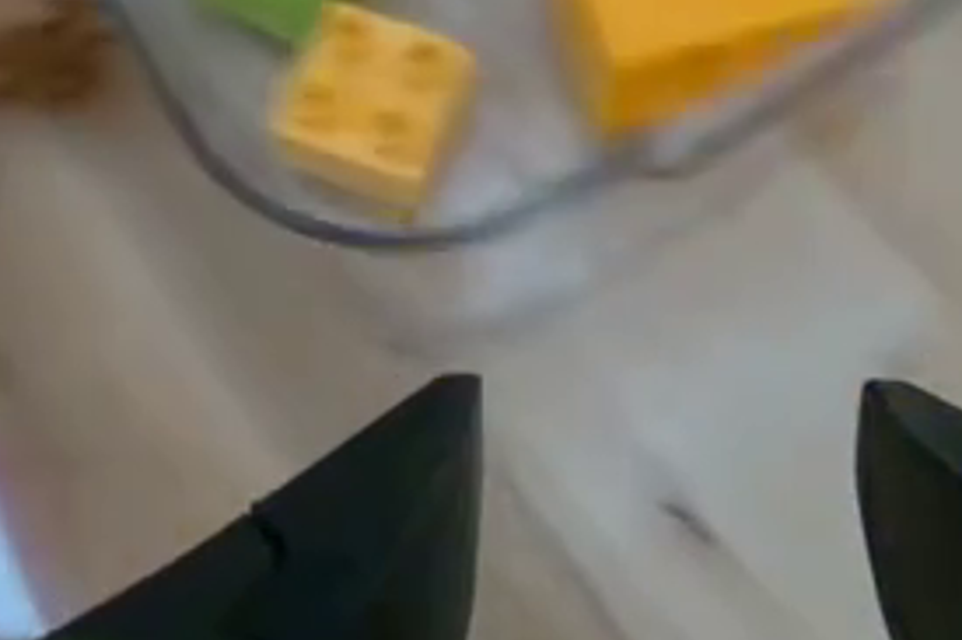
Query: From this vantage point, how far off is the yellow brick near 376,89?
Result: Looks like 23.2 cm.
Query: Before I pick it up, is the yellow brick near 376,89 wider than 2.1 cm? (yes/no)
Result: yes
